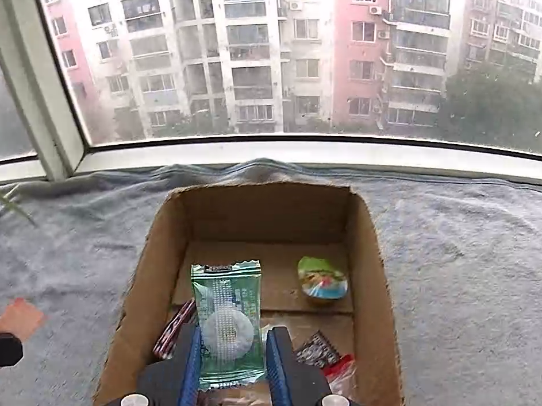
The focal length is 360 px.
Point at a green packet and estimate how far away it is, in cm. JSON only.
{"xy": [226, 294], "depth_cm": 13.3}
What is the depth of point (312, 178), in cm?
40.0
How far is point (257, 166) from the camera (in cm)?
39.8
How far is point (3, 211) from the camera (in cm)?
44.2
